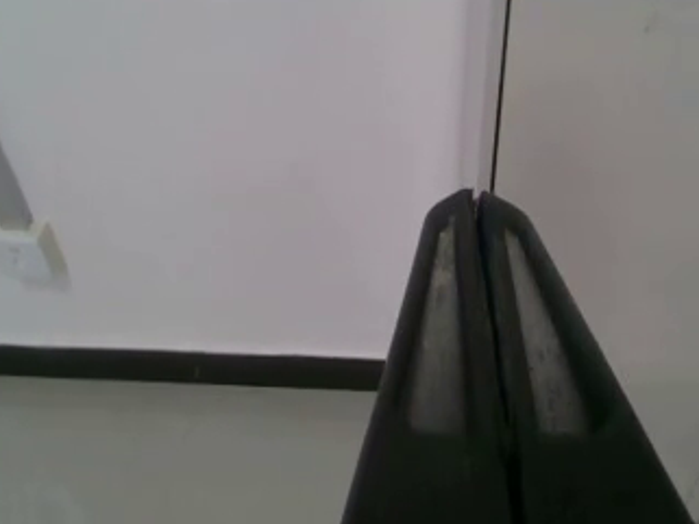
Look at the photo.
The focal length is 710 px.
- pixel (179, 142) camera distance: 75.1 cm
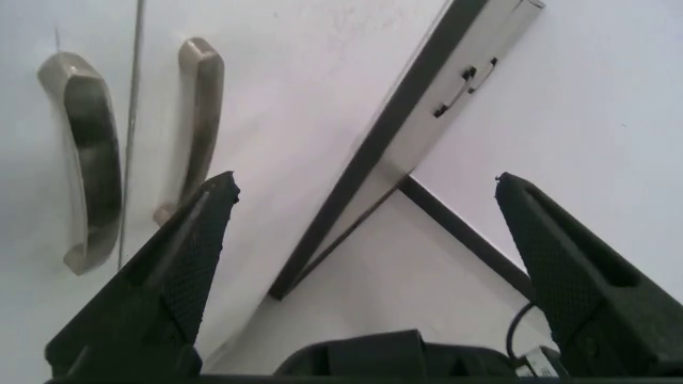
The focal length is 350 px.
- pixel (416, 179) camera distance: 119.4 cm
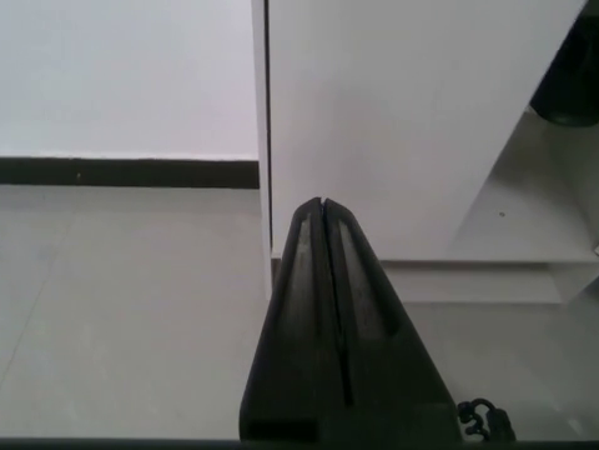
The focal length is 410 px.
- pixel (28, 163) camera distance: 66.7 cm
